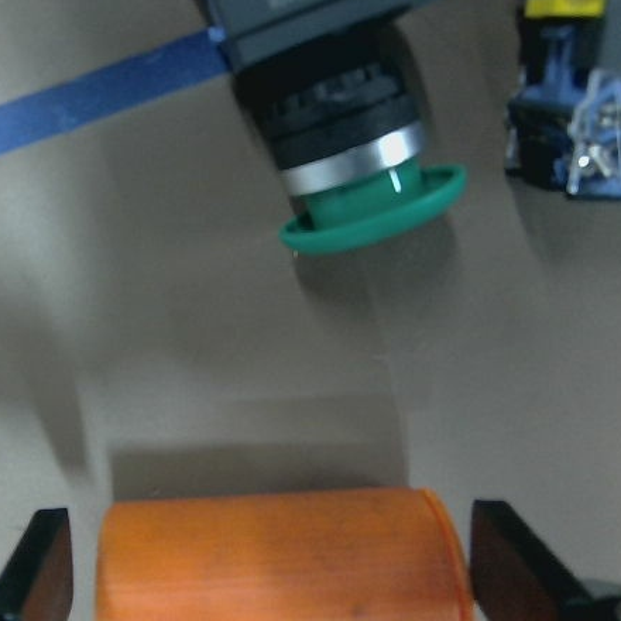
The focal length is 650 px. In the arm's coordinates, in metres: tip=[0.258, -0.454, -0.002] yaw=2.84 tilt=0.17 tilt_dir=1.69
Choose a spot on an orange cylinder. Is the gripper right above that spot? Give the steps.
Orange cylinder: at (281, 558)
Going straight down, the gripper lands at: (264, 519)
Gap right in the image ≈ 0.001 m
Gap up in the image ≈ 0.003 m
Image right, in the arm's axes = (cos(yaw), sin(yaw)) = (cos(2.84), sin(2.84)) = (-0.955, 0.297)
Image up, in the arm's axes = (-sin(yaw), cos(yaw)) = (-0.297, -0.955)
Move = gap right * image right + gap up * image up = 0.001 * (-0.955, 0.297) + 0.003 * (-0.297, -0.955) = (-0.002, -0.003) m
New position = tip + move = (0.258, -0.454) + (-0.002, -0.003) = (0.256, -0.457) m
Length of the move = sqrt((-0.002)^2 + (-0.003)^2) = 0.004 m
Lined up (within 0.02 m)? 0.004 < 0.02, so yes
